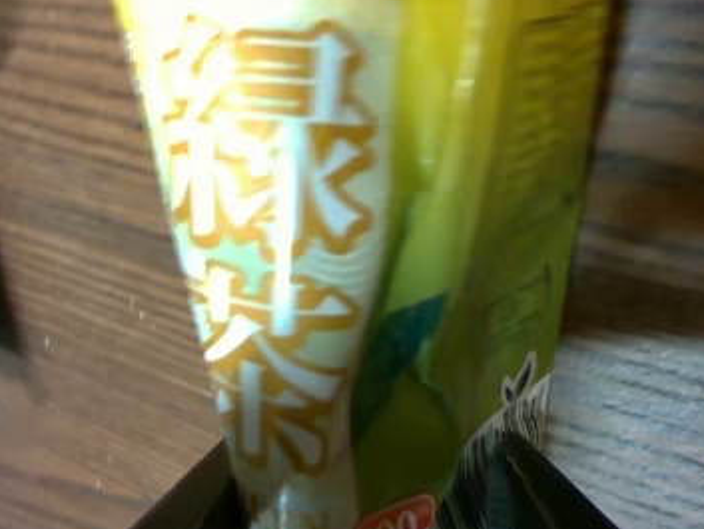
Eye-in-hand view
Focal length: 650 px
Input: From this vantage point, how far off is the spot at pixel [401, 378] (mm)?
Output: About 70 mm
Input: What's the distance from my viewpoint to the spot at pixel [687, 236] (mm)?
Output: About 91 mm
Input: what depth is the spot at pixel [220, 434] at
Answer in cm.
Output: About 16.1 cm
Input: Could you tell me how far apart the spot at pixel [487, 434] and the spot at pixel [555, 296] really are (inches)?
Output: About 1.0 in
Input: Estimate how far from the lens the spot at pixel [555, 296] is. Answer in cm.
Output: About 10.0 cm
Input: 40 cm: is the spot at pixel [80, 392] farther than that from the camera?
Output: No
